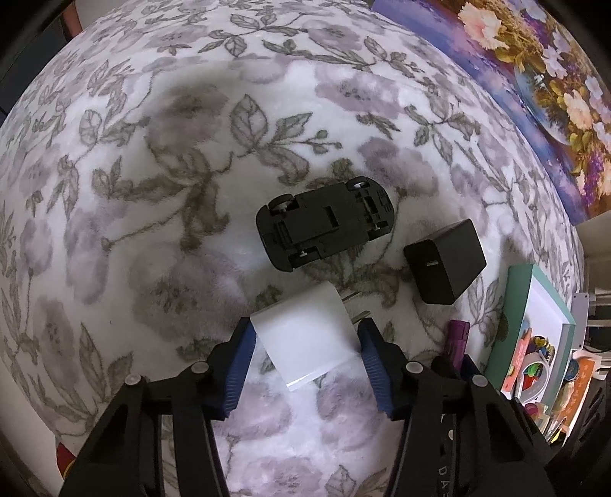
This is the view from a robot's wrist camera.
Range to pixel [238, 263]? Roughly is fine.
Answer: 123 millimeters
What's the distance from my viewpoint to the floral blanket @ [160, 161]? Roughly is fine.
Answer: 117 millimeters
Looking at this photo, what's the depth of the upturned black toy car @ [325, 226]? Roughly is fine.
Answer: 108 millimeters
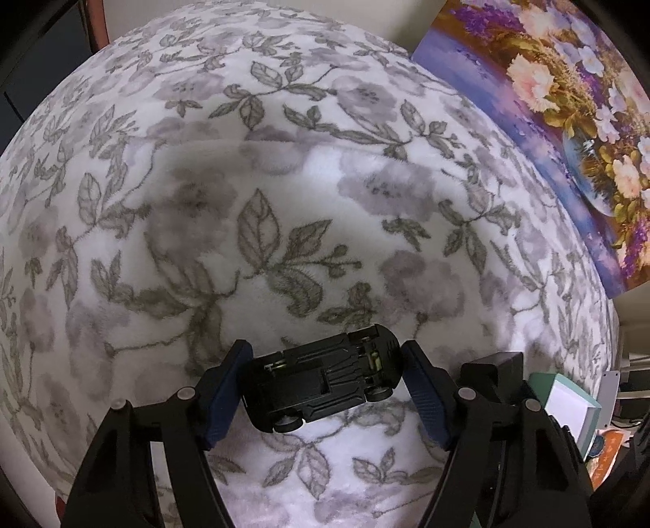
Range to the floral blanket @ [284, 203]? Roughly is fine.
Answer: 146 millimeters
What's the distance from my viewpoint to the black toy car @ [323, 380]? Roughly is fine.
Answer: 93 millimeters
Looking at this photo, what's the depth of pixel [419, 270]? Roughly is fine.
Answer: 155 millimeters
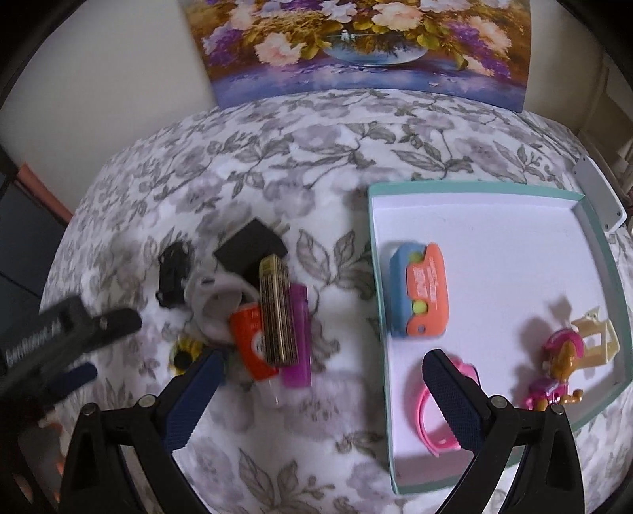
Range to the orange tube @ [253, 342]? Roughly is fine.
Answer: 154 millimeters
What's the distance from my viewpoint to the orange-blue toy @ [421, 291]? Roughly is fine.
Answer: 153 millimeters
Looking at this photo, what's the depth of the gold comb @ [279, 310]? Roughly is fine.
Answer: 161 millimeters
